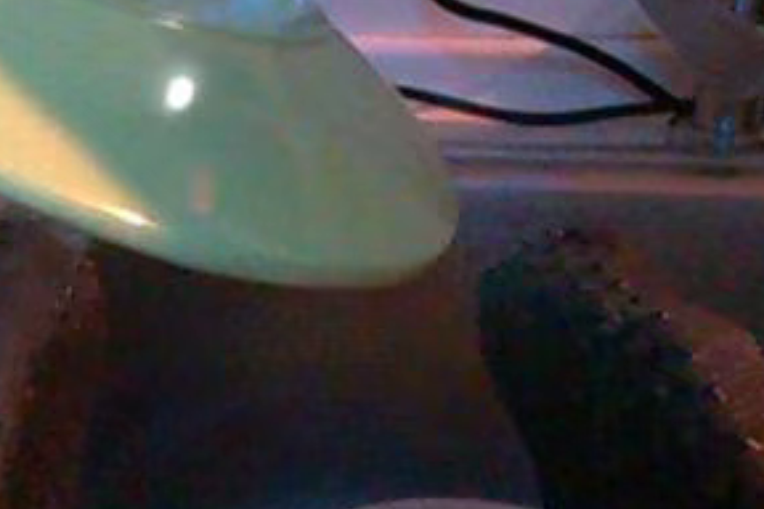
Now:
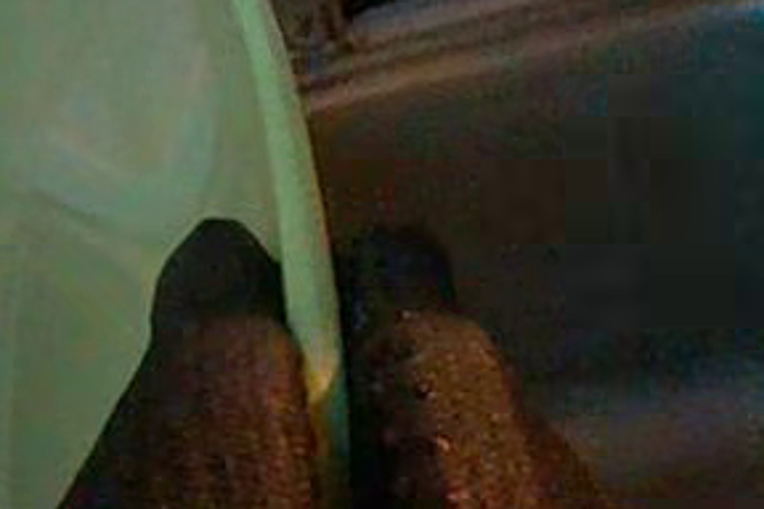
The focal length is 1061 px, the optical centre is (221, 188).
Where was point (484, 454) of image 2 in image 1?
on the gripper
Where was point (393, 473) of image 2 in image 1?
on the gripper
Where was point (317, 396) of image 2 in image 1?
on the gripper
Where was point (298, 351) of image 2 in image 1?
on the gripper
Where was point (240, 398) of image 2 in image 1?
on the gripper
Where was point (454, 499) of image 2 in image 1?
on the gripper
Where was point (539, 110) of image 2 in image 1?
out of view
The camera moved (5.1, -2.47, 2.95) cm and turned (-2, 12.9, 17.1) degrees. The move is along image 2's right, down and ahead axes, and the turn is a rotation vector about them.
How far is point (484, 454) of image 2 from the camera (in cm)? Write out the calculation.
Same point in image 1: it moves with the camera, so can't triangulate
Depth ~ 6.5 cm
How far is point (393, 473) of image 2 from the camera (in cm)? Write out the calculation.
Same point in image 1: it moves with the camera, so can't triangulate
Depth ~ 6.6 cm
